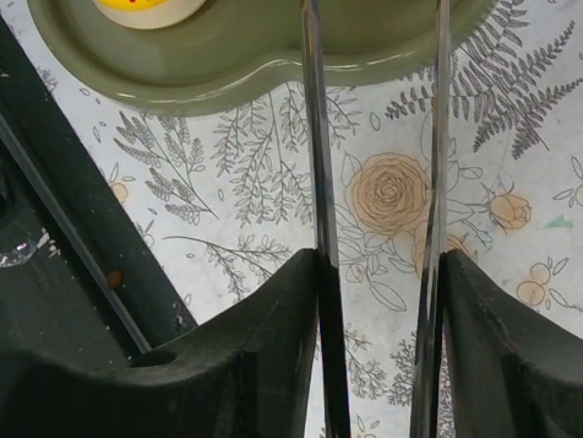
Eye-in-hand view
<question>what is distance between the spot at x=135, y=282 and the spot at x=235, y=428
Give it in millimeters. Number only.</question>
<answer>230</answer>
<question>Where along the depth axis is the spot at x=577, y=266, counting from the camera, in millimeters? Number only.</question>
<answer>226</answer>
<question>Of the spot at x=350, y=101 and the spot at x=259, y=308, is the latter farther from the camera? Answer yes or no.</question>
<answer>no</answer>
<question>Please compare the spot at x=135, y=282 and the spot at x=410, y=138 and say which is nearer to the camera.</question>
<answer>spot at x=410, y=138</answer>
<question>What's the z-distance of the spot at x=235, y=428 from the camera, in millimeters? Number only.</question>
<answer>67</answer>
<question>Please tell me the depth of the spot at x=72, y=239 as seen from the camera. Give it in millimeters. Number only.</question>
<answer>299</answer>
